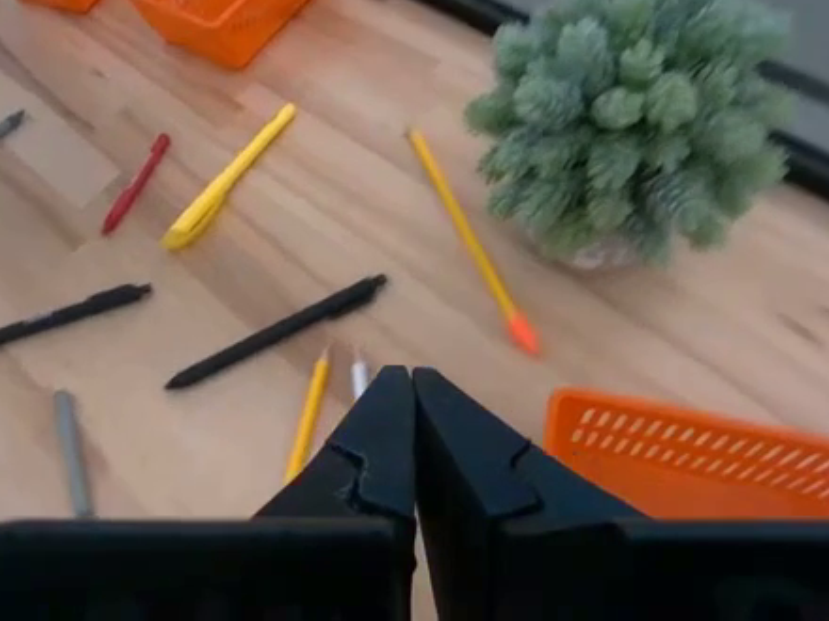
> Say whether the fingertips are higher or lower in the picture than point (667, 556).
Higher.
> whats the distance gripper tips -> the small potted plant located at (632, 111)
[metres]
0.19 metres.
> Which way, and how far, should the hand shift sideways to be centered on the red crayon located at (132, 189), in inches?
Left 7 inches.
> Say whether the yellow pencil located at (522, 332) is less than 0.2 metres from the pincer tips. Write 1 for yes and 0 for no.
0
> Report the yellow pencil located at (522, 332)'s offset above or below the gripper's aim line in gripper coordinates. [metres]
Down 0.09 metres.
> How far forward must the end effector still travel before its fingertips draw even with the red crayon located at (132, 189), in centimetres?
33 centimetres.
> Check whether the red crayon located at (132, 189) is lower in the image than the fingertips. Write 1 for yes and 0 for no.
0.
